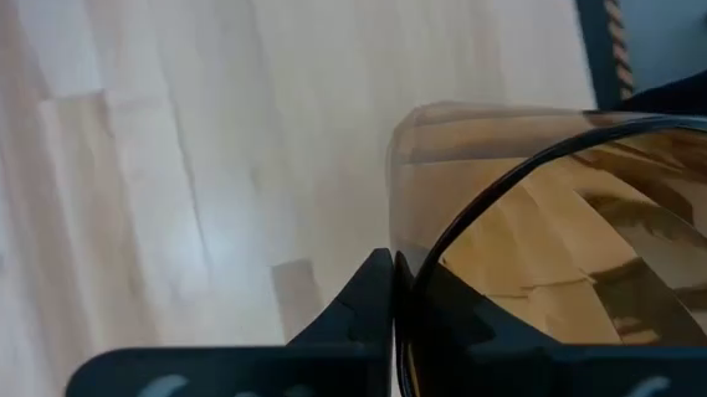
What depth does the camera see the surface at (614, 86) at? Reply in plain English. Looks like 109.9 cm.
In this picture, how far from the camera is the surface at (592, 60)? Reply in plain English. 109.7 cm or so.
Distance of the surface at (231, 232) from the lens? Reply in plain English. 28.6 cm, roughly.
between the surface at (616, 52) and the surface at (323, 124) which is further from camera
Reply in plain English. I think the surface at (616, 52).
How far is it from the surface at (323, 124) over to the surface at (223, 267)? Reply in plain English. They're about 12.7 cm apart.
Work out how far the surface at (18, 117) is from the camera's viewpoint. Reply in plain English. The surface at (18, 117) sits about 27.9 cm away.
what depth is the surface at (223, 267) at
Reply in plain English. Looks like 28.6 cm.
